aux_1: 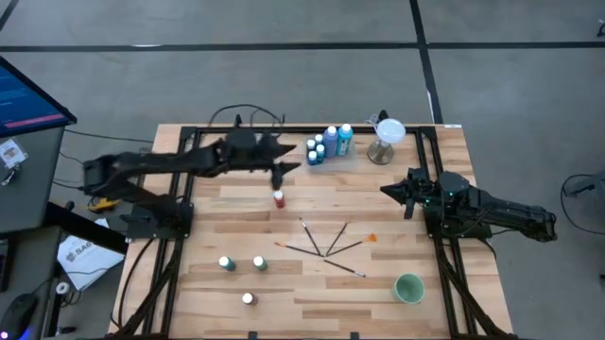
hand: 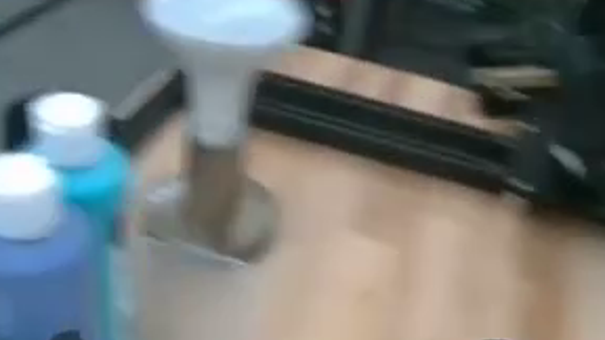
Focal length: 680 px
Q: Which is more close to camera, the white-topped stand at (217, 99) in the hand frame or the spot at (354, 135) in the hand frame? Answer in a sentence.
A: The white-topped stand at (217, 99) in the hand frame is nearer the lens.
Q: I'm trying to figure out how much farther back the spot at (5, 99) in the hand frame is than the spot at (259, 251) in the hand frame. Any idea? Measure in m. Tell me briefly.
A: By about 1.701m.
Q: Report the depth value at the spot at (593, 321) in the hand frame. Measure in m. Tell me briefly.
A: Depth: 0.463m.
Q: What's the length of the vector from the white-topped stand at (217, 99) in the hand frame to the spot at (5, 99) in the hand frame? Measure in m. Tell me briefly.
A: Close to 1.963m.
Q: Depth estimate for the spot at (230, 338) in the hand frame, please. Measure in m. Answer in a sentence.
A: Its depth is about 0.410m.
